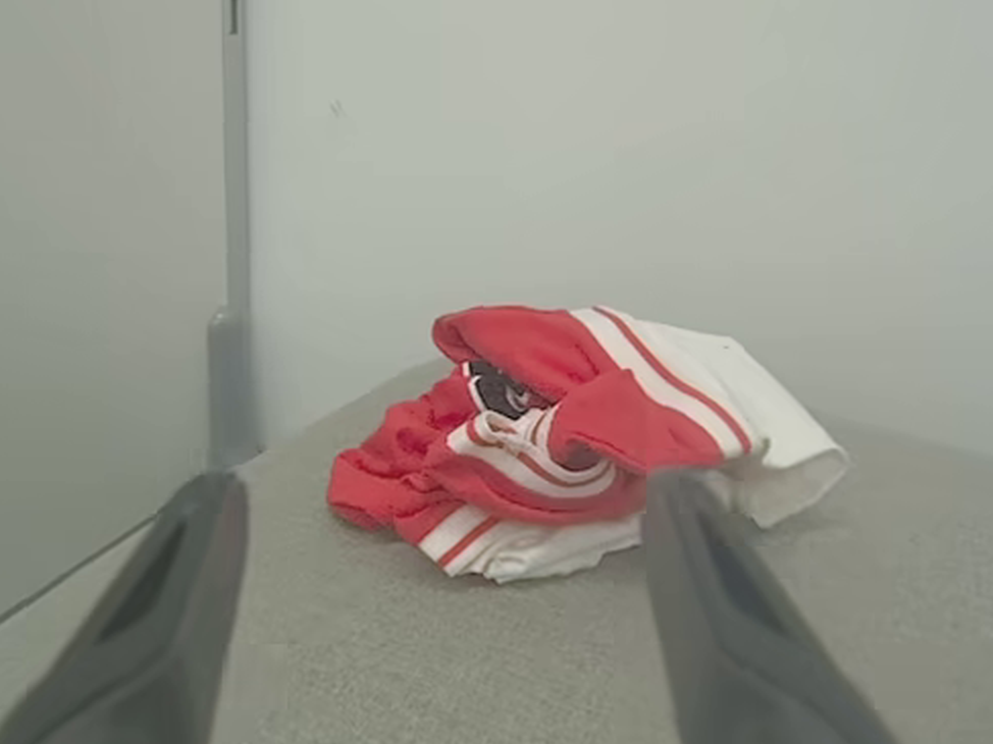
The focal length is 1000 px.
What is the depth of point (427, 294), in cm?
85.3
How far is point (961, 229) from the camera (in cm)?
63.6
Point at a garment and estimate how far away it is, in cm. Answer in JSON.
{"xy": [588, 396], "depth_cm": 34.8}
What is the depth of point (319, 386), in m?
0.955
